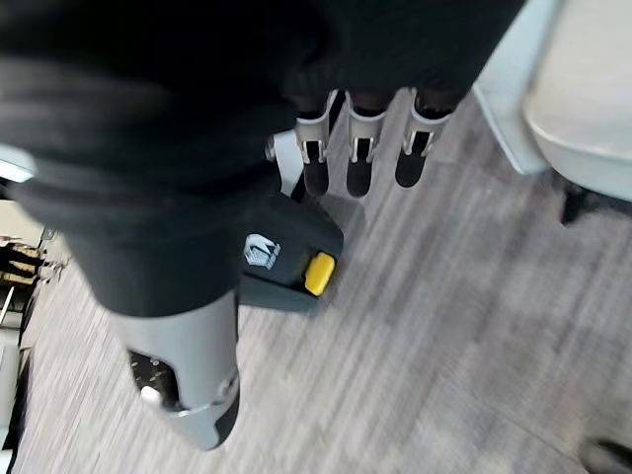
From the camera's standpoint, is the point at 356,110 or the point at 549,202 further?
the point at 549,202

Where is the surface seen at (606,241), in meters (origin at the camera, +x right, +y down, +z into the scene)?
(0.512, -0.016, 0.526)

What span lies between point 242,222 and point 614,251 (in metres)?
0.698

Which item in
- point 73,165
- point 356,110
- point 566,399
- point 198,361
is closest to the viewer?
point 73,165

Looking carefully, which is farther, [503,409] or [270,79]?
[503,409]

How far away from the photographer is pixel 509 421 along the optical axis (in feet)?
1.766

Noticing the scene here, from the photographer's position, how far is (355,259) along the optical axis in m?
0.821

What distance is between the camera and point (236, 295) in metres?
0.069

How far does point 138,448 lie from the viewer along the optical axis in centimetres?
115.7

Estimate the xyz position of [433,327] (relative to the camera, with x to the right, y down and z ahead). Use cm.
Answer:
(27.5, 16.0, 65.7)

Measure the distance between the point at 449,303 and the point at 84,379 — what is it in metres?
1.756

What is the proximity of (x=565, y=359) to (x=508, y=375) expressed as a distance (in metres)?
0.090

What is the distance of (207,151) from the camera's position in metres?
0.049

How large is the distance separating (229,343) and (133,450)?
1452 millimetres

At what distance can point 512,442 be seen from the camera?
52.9 cm

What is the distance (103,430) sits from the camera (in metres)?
1.342

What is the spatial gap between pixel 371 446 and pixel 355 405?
0.085 meters

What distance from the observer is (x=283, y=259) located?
80.0 centimetres

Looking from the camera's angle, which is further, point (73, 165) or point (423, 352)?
point (423, 352)

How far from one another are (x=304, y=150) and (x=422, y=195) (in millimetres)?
671

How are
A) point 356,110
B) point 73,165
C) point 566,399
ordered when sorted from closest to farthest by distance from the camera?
point 73,165 < point 356,110 < point 566,399

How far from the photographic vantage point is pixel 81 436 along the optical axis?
143.7 centimetres

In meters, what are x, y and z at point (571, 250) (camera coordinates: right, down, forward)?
(0.473, -0.001, 0.553)
